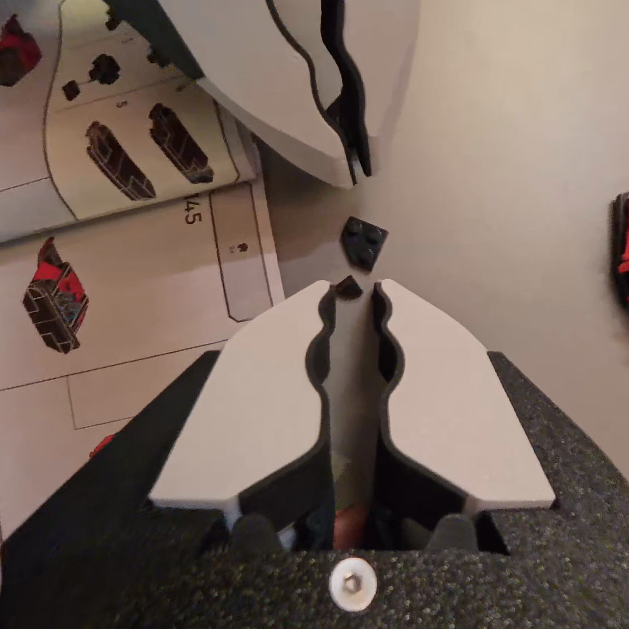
> Where along the depth axis is pixel (x=99, y=210), counting from the camera? Tell me briefly.
From the viewpoint of this photo, pixel (x=99, y=210) is 6.0 inches away.
> What's the z-distance of pixel (x=411, y=264) from the camera? Tell me briefly.
Relative to the camera, pixel (x=411, y=264) sits at a depth of 5.7 inches.
> Let me know the depth of pixel (x=462, y=255). Tell me briefly.
From where the picture was taken, pixel (x=462, y=255) is about 5.5 inches away.
